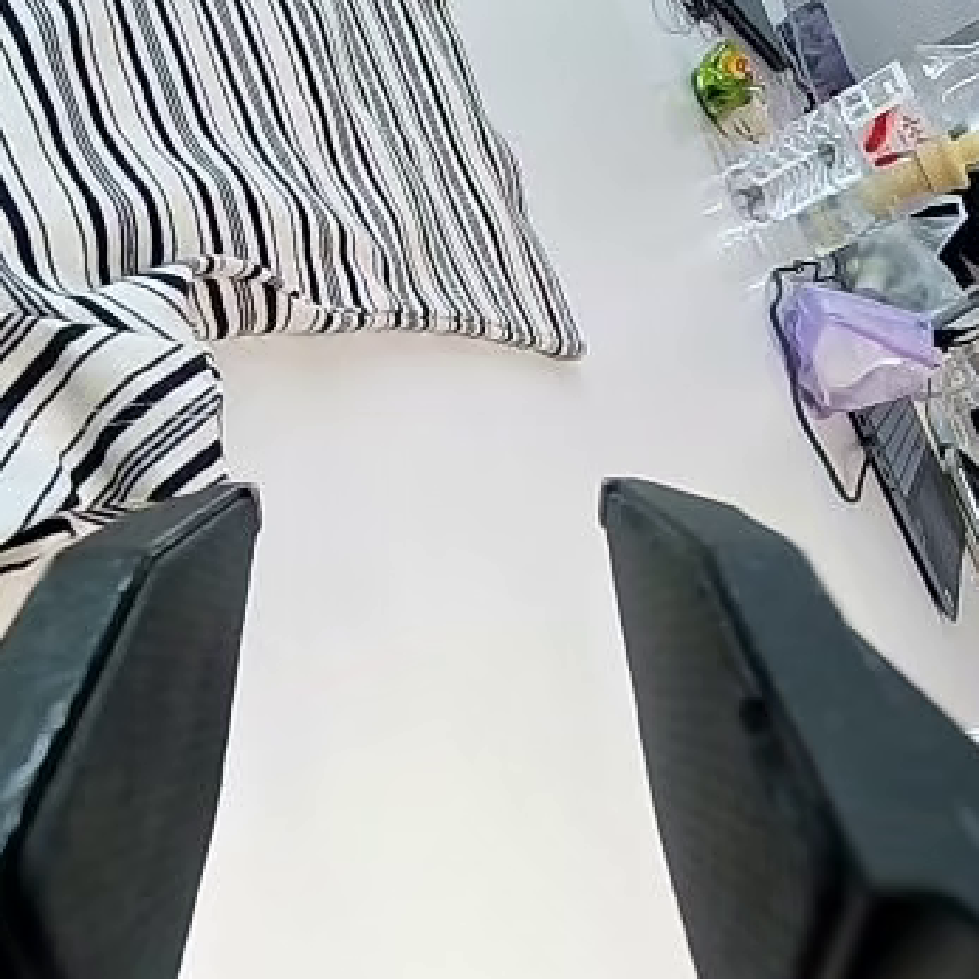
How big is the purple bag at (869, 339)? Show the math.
Actual span ≈ 11.5 cm
Opposite edges: (789, 353), (928, 329)
Apparent span = sqrt((928 - 789)^2 + (353 - 329)^2) = 141 px
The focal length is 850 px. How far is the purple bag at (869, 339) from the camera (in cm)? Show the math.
Distance from the camera = focal length * actual span / apparent span = 850 * 11.5 / 141 = 69.3 cm
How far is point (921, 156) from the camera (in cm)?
76.4
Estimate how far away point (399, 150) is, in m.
0.329
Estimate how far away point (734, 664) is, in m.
0.066
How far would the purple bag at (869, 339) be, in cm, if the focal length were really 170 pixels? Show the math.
Distance from the camera = focal length * actual span / apparent span = 170 * 11.5 / 141 = 13.9 cm
